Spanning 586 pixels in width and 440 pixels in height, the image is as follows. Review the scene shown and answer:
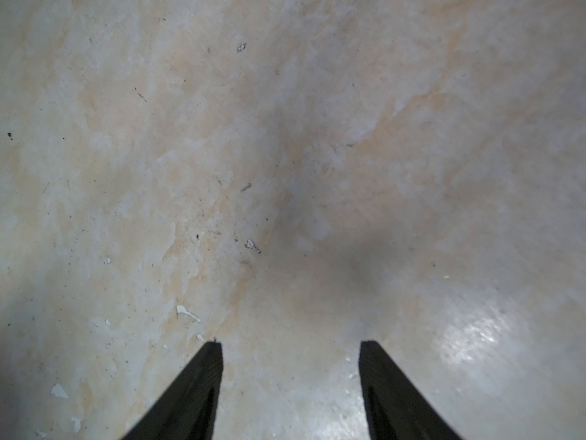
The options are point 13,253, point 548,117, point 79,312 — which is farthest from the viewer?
point 13,253

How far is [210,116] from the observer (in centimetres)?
16.1

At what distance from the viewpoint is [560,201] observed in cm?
11.3

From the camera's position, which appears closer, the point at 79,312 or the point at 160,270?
the point at 160,270

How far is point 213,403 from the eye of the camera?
0.284 ft

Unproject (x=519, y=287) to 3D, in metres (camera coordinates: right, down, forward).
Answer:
(0.100, 0.028, 0.116)

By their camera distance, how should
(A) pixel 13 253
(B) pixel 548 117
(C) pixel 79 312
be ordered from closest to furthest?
(B) pixel 548 117 → (C) pixel 79 312 → (A) pixel 13 253

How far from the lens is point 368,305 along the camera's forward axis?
0.132 m

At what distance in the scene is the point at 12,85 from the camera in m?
0.223

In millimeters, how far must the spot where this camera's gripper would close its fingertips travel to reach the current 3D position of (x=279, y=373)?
58

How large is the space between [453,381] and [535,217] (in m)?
0.078

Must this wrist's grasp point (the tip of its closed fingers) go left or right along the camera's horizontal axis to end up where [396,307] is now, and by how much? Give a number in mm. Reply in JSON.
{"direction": "right", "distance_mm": 57}

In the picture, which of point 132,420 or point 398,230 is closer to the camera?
point 398,230

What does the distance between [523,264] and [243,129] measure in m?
0.157

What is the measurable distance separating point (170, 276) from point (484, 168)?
18.9 centimetres

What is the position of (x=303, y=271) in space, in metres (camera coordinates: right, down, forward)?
(0.006, 0.027, 0.141)

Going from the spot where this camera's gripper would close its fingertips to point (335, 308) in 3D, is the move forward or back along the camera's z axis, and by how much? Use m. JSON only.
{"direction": "forward", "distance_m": 0.040}

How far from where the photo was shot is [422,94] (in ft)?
0.420

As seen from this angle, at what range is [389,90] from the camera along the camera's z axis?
0.433 ft

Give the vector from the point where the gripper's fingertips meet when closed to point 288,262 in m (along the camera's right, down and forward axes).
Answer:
(0.002, -0.026, 0.048)

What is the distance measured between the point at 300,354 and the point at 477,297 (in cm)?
9.2

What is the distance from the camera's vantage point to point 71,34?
20.2cm

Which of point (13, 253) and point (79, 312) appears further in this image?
point (13, 253)

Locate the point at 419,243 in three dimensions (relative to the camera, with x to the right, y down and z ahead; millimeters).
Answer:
(62, 11, 126)

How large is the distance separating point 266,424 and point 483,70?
208 millimetres

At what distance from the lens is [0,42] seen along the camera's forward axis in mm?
230

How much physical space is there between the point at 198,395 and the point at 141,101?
19.0cm
